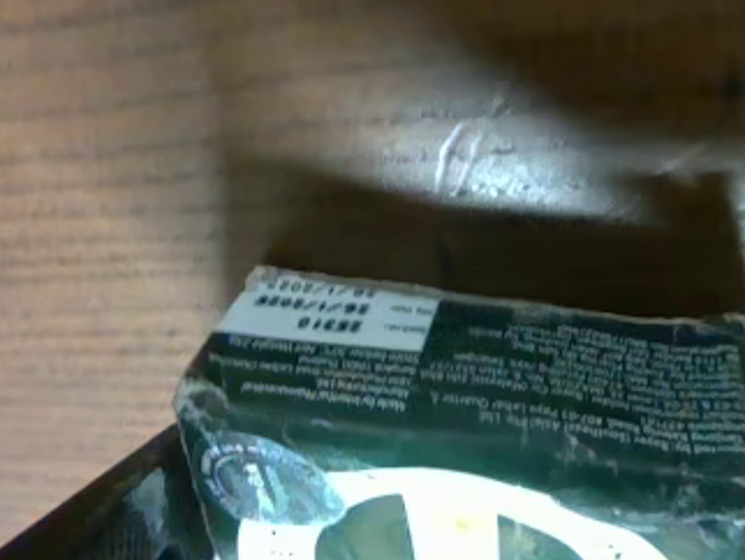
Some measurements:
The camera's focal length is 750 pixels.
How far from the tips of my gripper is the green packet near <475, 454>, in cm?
About 2.4 centimetres

